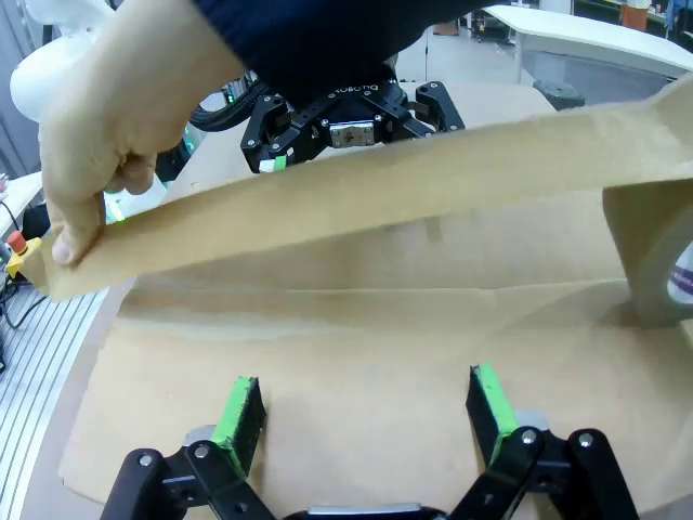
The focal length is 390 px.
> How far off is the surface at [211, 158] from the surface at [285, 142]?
0.353 meters
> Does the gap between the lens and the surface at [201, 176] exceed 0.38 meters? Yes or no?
yes
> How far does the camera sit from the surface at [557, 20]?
1.230 meters
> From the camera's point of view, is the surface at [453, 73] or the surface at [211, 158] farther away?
the surface at [453, 73]
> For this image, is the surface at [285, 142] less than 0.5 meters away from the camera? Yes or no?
yes
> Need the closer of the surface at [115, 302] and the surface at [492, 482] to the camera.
the surface at [492, 482]
